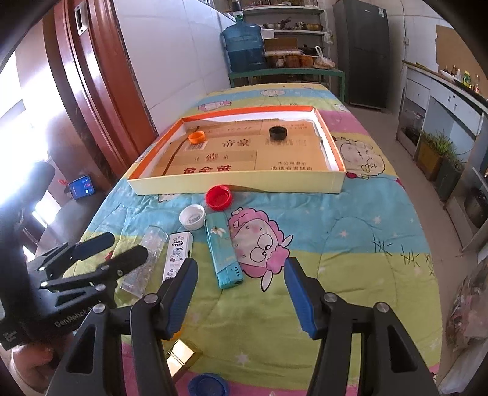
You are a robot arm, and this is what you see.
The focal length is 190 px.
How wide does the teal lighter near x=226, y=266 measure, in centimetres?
2.2 centimetres
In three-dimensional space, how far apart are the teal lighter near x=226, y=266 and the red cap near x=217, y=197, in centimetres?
9.4 centimetres
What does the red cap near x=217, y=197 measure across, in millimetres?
31 millimetres
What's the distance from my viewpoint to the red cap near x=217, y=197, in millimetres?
225 millimetres
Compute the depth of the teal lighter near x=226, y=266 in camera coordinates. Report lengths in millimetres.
160 millimetres
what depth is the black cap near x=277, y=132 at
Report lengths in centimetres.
29.0 centimetres
